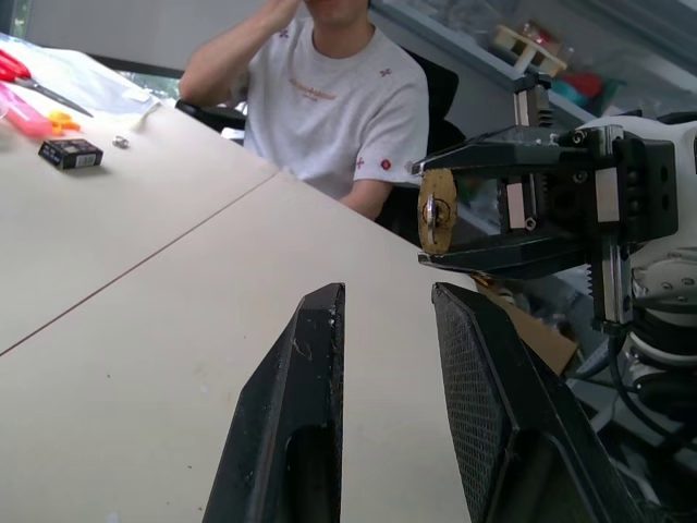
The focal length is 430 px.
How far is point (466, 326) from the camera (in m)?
0.07
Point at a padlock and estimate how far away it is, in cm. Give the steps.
Pixel: (435, 210)
Opposite edges: (418, 211), (455, 211)
Span in pixels = 455 - 418 = 37 px
Physical span ≈ 1.1 cm
Distance from the camera = focal length × physical span / span in pixels = 430 × 1.1 / 37 = 12.8 cm
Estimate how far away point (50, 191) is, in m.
0.37
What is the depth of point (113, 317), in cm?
28.4
